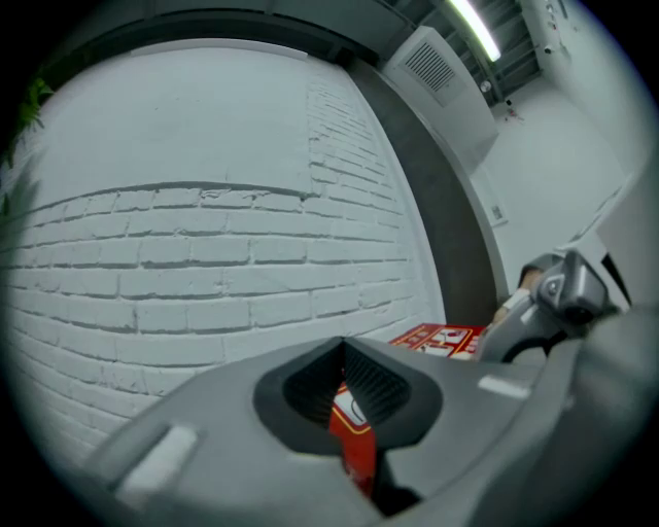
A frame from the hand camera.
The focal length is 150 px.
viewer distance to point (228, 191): 294 millimeters
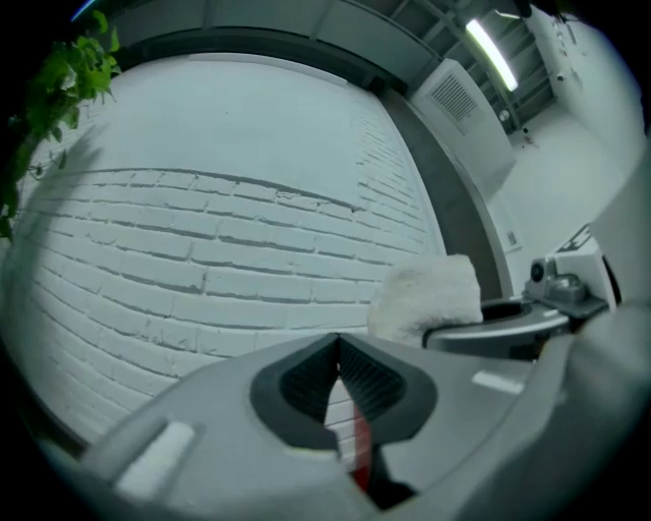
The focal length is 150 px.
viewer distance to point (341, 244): 427 millimeters
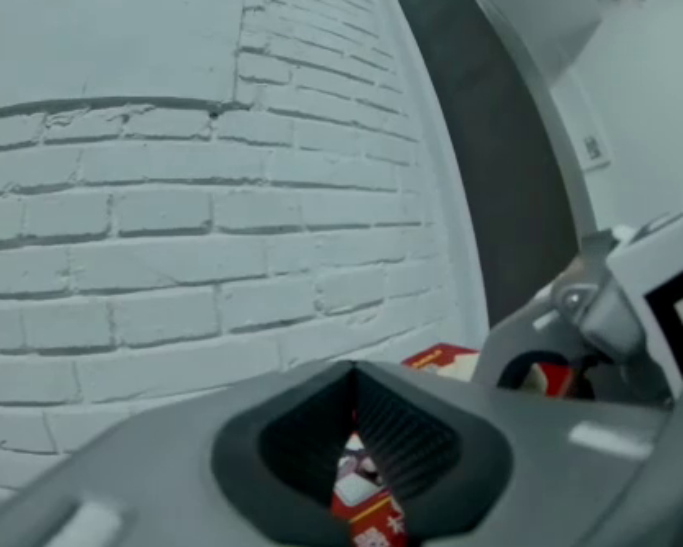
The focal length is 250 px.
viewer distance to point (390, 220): 412 millimeters
